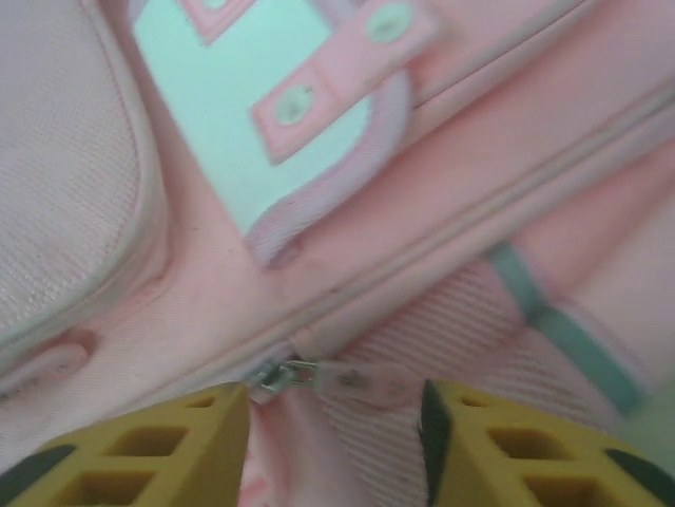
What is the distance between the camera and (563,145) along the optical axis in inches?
4.44

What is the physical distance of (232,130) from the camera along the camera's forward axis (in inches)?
4.98

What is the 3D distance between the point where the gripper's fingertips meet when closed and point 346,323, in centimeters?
2.9

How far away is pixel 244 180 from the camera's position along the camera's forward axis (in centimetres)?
12.3

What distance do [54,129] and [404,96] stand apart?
0.396ft

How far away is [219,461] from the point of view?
76 millimetres

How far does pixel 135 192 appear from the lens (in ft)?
0.412

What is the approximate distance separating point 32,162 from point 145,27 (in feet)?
0.201

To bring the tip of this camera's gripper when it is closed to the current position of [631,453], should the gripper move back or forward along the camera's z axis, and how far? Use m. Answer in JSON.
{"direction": "back", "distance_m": 0.031}

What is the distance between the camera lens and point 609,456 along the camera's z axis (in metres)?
0.062

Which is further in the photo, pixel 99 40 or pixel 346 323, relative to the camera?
pixel 99 40

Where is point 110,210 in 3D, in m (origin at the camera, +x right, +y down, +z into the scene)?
(-0.068, -0.012, 0.125)

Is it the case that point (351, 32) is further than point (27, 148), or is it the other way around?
point (27, 148)

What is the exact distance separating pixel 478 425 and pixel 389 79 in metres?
0.083

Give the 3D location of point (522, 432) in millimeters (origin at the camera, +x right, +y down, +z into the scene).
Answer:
(33, 32, 72)

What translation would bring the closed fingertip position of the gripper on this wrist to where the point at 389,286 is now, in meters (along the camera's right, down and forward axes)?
(0.015, -0.024, 0.024)

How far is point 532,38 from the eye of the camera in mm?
104

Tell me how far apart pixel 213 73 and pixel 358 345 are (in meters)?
0.097

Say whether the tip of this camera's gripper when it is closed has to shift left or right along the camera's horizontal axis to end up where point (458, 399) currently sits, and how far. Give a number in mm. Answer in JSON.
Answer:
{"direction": "right", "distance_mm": 24}

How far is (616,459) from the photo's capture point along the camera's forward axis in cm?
6.1

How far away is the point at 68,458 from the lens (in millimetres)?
61

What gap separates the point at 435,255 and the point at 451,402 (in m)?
0.046

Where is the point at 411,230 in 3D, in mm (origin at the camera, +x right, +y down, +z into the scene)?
(22, -6, 117)

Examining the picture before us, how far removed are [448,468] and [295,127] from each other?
0.299 feet
